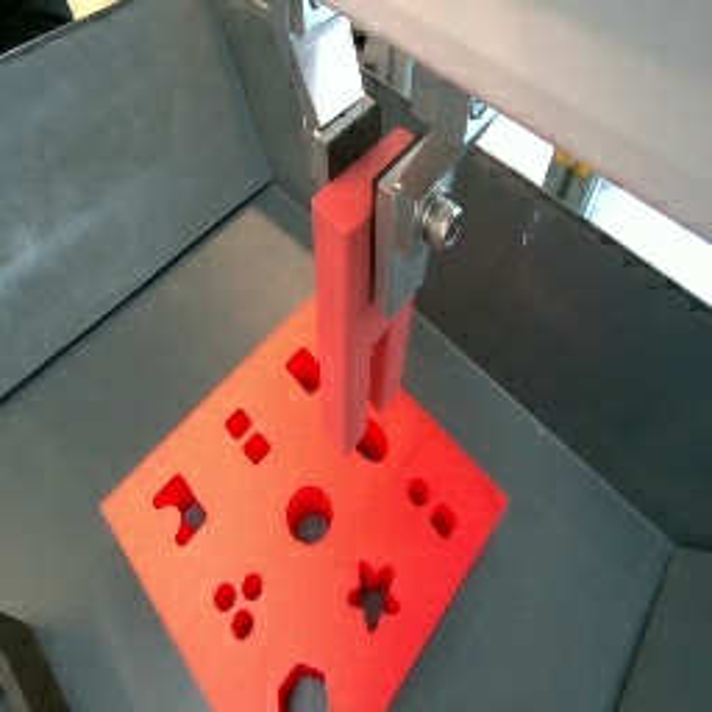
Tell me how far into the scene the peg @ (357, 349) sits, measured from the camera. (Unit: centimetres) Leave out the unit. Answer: 15.2
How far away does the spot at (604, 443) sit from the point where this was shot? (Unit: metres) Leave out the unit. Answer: 0.386
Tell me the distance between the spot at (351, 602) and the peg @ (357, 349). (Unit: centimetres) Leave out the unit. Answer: 22.2
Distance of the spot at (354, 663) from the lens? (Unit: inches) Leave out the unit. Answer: 11.6
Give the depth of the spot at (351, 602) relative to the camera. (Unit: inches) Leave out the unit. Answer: 12.8
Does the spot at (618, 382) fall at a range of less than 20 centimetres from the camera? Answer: No
